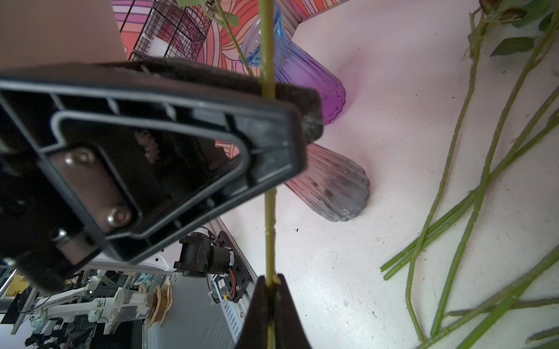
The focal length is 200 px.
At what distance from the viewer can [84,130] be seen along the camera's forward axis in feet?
0.186

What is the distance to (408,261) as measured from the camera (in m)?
0.253

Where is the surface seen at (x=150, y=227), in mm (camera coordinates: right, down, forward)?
(-38, 16, 64)

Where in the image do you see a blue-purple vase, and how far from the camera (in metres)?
[302,76], 0.359 metres

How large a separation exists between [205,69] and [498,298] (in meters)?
0.309

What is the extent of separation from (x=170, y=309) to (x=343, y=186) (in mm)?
742

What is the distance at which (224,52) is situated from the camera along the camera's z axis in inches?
26.35

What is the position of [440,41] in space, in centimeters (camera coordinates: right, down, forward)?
(28.3, -20.4, 32.0)

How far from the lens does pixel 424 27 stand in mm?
349

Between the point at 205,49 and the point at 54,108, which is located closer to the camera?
the point at 54,108

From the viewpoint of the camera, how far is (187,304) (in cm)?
61.6

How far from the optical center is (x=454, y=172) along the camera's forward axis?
25.0cm

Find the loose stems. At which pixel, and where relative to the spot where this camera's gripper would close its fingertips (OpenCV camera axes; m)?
[476,208], offset (0.230, -0.015, 0.121)

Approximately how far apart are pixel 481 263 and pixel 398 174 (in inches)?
5.09

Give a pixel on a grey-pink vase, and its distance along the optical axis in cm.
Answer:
[332, 181], 26.9 cm

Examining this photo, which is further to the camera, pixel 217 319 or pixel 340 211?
pixel 217 319

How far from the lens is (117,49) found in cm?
9.5

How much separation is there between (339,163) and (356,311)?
0.653ft

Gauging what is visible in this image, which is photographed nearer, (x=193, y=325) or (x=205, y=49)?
(x=193, y=325)

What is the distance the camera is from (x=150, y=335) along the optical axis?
72.9 centimetres
